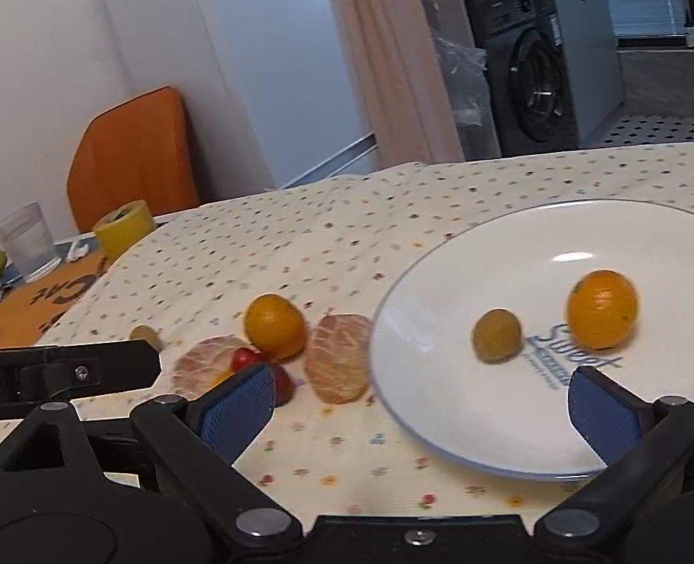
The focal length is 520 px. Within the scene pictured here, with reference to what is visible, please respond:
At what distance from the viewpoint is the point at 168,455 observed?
76 millimetres

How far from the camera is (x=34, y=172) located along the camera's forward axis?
1.218 meters

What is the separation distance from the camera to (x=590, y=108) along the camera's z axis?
6.844 ft

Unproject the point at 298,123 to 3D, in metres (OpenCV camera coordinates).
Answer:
(-0.113, -0.352, 1.140)

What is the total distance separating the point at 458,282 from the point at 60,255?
69.8cm

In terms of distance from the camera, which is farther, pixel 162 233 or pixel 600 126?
pixel 600 126

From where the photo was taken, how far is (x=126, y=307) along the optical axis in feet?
1.624

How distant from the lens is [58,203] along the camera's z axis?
1.287 metres

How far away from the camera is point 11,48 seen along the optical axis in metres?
1.093

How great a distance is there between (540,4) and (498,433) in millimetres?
1950

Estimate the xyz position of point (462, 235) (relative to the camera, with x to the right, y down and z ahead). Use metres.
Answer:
(0.072, -0.029, 0.322)

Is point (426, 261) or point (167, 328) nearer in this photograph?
point (426, 261)

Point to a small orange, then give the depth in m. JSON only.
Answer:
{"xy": [602, 309], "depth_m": 0.231}

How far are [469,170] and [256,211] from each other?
0.248 meters

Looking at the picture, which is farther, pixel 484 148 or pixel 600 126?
pixel 600 126

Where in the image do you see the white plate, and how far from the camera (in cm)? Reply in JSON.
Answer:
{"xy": [672, 239], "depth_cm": 26.0}

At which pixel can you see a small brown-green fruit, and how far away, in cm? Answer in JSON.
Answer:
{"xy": [497, 334], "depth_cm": 25.9}

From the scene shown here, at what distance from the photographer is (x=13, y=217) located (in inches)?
27.16

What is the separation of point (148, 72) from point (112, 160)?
24.6cm

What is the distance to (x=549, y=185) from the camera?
0.428 metres
